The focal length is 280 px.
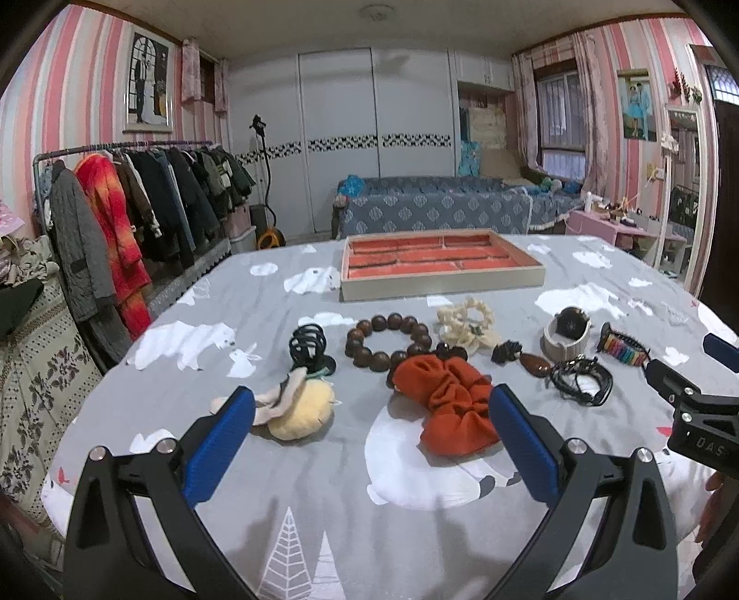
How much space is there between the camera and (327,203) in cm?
353.5

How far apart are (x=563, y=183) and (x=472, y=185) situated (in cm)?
117.0

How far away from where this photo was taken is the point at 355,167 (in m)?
3.348

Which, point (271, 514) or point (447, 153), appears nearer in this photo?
point (271, 514)

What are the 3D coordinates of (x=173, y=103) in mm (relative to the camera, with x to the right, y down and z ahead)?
(-1864, -1900, 1696)

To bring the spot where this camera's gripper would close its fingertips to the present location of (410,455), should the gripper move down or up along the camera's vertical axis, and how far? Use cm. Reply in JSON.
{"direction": "down", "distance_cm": 7.9}

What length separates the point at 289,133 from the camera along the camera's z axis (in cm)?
305.6

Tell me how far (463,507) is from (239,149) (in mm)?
4035

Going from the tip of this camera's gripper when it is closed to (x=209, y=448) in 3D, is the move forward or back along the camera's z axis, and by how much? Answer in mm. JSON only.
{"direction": "back", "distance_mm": 64}

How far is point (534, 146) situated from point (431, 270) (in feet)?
11.890

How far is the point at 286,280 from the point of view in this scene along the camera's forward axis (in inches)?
19.35

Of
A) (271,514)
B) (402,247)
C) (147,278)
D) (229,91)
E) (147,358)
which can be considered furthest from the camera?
(229,91)

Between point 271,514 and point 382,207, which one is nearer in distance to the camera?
point 271,514

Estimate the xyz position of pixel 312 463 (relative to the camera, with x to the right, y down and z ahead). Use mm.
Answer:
(-43, 121, 187)

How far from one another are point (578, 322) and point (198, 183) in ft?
7.119

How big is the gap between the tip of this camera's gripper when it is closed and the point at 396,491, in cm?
10.1

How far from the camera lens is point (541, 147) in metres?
2.840

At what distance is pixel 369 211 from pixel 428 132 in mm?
2370

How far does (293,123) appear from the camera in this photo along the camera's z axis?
2995 mm

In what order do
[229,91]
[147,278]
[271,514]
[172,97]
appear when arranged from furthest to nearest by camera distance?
[229,91], [172,97], [147,278], [271,514]

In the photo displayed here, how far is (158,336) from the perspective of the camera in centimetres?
34.2

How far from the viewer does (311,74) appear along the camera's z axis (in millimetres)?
2678

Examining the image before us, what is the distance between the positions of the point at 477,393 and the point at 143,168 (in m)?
1.787

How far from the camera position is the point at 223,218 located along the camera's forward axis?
2.133 meters

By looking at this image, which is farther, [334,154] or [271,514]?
[334,154]

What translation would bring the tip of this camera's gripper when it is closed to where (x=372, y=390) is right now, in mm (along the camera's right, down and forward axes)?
(2, 46, 125)

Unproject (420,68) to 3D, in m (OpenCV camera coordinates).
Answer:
(0.646, -3.033, 2.696)
